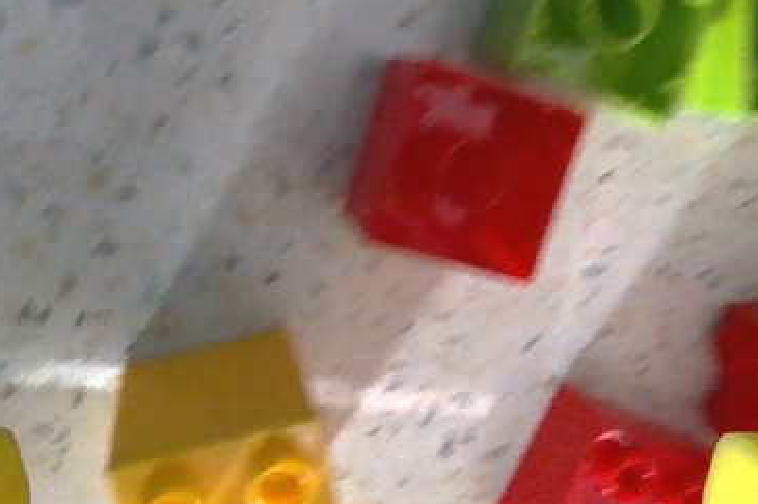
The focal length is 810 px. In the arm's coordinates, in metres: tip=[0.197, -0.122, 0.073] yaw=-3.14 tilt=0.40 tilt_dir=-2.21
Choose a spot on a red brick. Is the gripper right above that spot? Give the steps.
Red brick: at (611, 500)
Going straight down, the gripper lands at: (282, 303)
Error right in the picture: about 0.059 m
Error up in the picture: about -0.037 m
Picture right, in the arm's axes = (cos(yaw), sin(yaw)) = (cos(-3.14), sin(-3.14)) = (-1.000, -0.002)
Picture up, in the arm's axes = (-sin(yaw), cos(yaw)) = (0.002, -1.000)
Move = error right * picture right + error up * picture up = 0.059 * (-1.000, -0.002) + (-0.037) * (0.002, -1.000) = (-0.059, 0.037) m
New position = tip + move = (0.197, -0.122) + (-0.059, 0.037) = (0.138, -0.085) m
Distance to move = sqrt((-0.059)^2 + 0.037^2) = 0.070 m
Lined up (within 0.02 m)? 0.070 >= 0.02, so no
